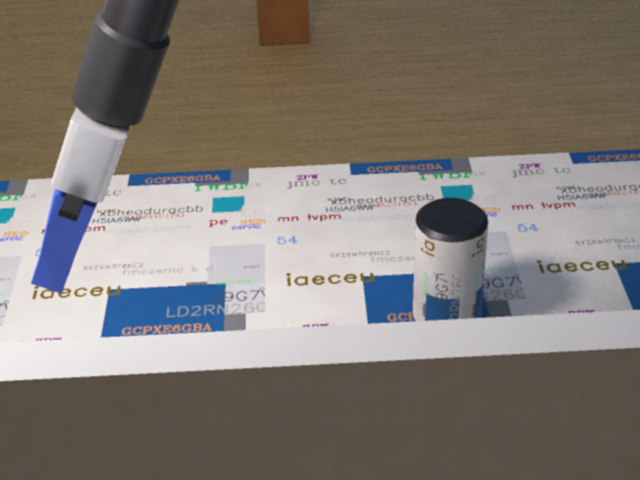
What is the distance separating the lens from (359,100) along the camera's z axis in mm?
2637

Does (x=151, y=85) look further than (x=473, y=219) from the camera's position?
No

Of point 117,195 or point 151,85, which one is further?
point 117,195

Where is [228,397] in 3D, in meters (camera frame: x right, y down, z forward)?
(-0.033, 0.057, 0.392)

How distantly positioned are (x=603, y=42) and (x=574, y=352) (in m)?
2.595

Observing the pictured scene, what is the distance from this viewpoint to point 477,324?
15.64 inches

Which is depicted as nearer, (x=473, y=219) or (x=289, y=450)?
(x=289, y=450)

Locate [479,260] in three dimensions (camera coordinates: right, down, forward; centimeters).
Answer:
(14.6, 1.9, 98.4)

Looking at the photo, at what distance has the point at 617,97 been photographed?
2.608 metres

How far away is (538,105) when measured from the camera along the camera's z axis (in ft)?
8.498

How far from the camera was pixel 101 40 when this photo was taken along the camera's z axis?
666 millimetres

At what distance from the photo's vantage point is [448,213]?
0.984 metres

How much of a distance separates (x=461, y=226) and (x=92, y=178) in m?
0.383

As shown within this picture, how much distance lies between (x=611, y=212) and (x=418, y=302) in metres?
0.289

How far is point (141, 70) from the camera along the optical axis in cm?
67.6

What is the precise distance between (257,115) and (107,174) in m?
1.910

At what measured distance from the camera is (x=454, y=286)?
38.93 inches

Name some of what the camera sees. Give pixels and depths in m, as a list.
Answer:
- can (449, 260): 0.970 m
